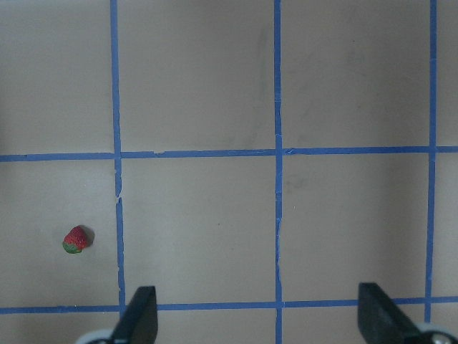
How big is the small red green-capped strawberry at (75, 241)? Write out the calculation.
True size ≈ 3.1 cm
Edge pixels: (67, 233), (82, 248)
Apparent size = √((82 - 67)² + (248 - 233)²) = 21 px
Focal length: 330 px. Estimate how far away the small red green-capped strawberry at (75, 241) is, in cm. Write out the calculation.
Depth = focal length × true size / apparent size = 330 × 3.1 / 21 = 48.7 cm
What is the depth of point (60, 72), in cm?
49.2
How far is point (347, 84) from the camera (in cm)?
50.0
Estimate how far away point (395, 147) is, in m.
0.508
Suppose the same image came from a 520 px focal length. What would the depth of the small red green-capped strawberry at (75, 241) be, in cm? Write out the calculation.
Depth = focal length × true size / apparent size = 520 × 3.1 / 21 = 76.8 cm
